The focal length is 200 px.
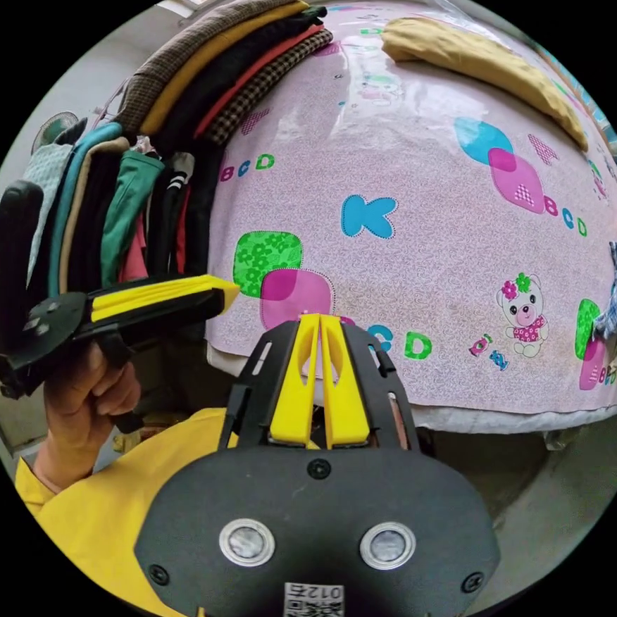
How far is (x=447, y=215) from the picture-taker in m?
0.25

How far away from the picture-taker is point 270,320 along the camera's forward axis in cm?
35.6

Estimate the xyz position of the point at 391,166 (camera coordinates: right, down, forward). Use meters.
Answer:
(0.141, -0.247, 0.272)

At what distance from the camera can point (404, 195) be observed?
0.27 meters

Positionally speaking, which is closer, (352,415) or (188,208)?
(352,415)

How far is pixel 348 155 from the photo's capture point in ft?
0.96

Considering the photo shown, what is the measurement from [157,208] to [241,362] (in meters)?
0.38

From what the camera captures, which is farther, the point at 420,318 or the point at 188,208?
the point at 188,208

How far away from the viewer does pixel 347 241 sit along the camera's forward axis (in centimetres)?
30.7

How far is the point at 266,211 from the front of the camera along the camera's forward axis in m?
0.35

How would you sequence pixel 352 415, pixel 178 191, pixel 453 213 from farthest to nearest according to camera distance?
pixel 178 191 → pixel 453 213 → pixel 352 415

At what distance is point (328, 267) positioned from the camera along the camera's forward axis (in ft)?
1.04

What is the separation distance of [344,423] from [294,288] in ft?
0.95

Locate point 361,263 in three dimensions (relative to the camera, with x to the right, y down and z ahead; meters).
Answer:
(0.084, -0.073, 0.302)

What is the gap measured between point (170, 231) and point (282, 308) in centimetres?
29.9

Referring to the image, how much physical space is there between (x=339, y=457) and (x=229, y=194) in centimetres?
47.7

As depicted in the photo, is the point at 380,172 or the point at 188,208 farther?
the point at 188,208

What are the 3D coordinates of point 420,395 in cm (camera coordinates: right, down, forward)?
(18.2, 14.1, 27.0)

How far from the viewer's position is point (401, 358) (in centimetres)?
28.2

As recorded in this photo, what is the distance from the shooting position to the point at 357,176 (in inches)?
11.53

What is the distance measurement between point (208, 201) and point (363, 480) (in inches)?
20.35

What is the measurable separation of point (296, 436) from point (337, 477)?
0.02 m

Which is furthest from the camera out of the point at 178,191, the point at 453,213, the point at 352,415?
the point at 178,191
